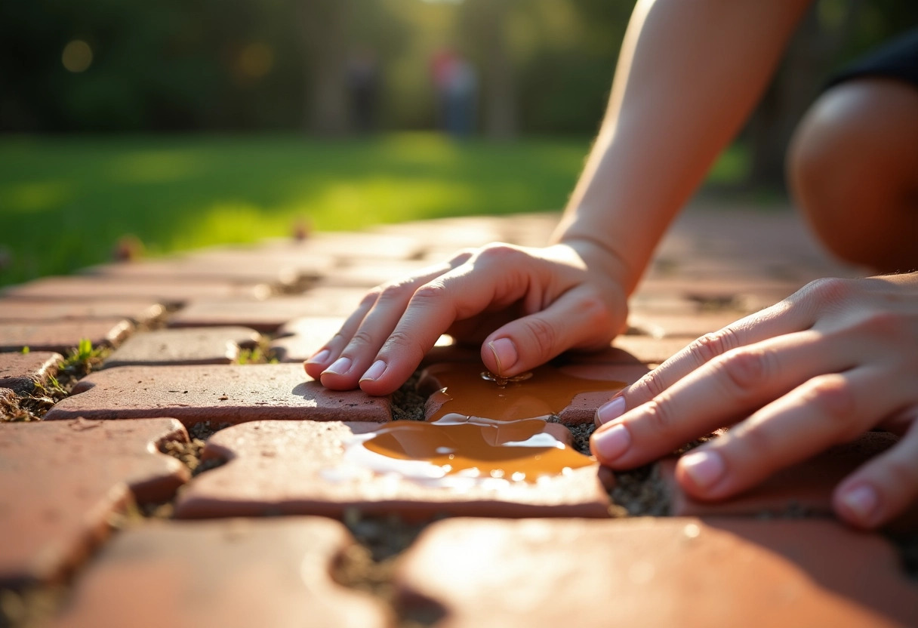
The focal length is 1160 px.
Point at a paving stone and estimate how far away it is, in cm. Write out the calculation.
Position in the image: (352, 484)
Endpoints: (198, 476), (605, 499)
Size in pixels = √((605 − 198)² + (499 − 476)²) = 408 px
Actual size ≈ 17.5 cm
Depth = focal length × actual size / size in pixels = 1160 × 17.5 / 408 = 49.8 cm
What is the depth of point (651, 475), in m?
0.525
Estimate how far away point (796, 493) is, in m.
0.496
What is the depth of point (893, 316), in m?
0.523
